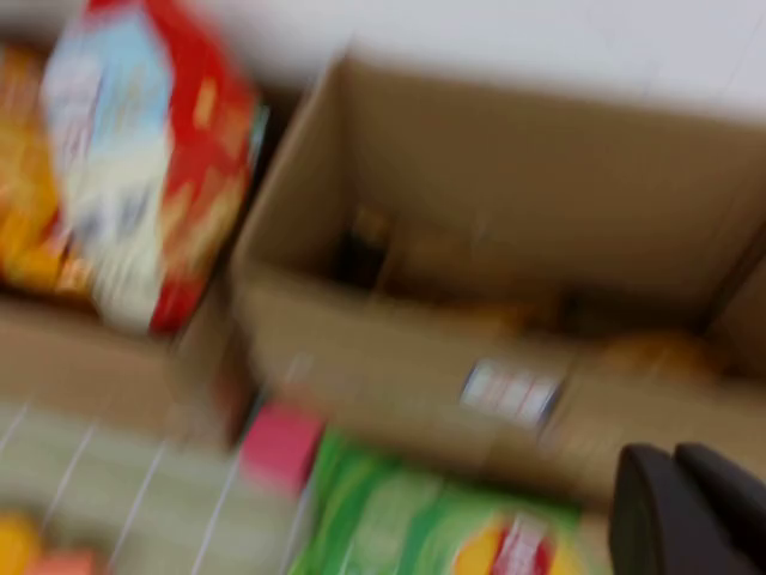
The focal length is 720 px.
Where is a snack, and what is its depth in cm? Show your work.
Pixel: (150, 113)
Opposite edges: (55, 165), (251, 165)
Size in pixels = 251 - 55 = 196 px
True size ≈ 9.8 cm
Distance = focal length * true size / size in pixels = 720 * 9.8 / 196 = 36.0 cm
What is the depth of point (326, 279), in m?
0.497
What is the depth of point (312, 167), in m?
0.418
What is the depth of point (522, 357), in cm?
31.5
